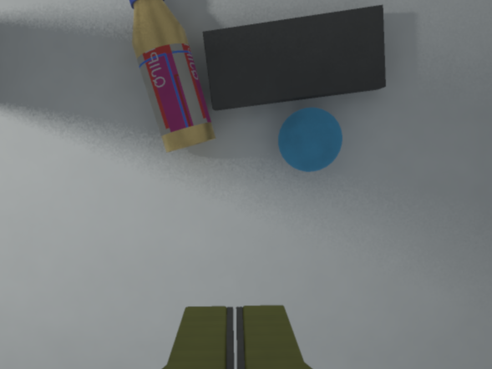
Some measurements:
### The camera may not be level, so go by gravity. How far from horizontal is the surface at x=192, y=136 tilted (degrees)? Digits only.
19

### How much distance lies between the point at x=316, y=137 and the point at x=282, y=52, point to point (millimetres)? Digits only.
84

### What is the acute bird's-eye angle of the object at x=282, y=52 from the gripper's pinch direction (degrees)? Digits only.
6

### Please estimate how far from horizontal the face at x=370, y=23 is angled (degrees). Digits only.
0

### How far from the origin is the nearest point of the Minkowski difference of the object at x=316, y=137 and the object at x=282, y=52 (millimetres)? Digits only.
10

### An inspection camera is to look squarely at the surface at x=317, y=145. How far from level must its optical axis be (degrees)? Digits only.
79

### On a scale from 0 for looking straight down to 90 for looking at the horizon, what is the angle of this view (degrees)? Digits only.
8

